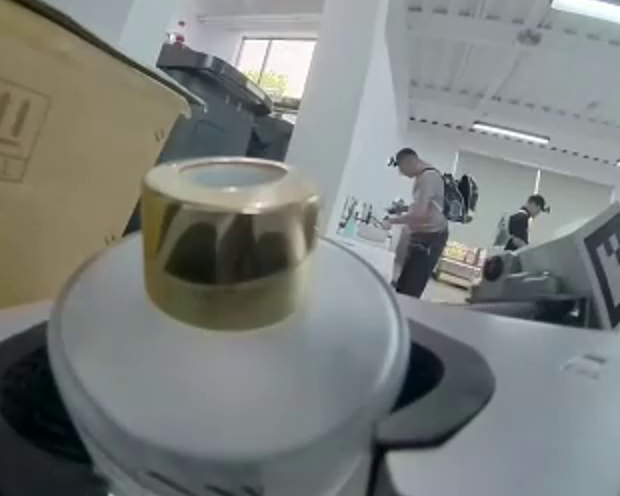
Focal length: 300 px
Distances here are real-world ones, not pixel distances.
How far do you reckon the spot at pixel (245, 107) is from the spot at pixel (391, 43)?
Straight line: 8.5 ft.

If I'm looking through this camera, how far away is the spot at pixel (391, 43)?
That's 8.7 ft.

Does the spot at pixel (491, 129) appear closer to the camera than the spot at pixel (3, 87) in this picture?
nope

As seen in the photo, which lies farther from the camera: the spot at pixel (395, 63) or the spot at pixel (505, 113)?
the spot at pixel (505, 113)

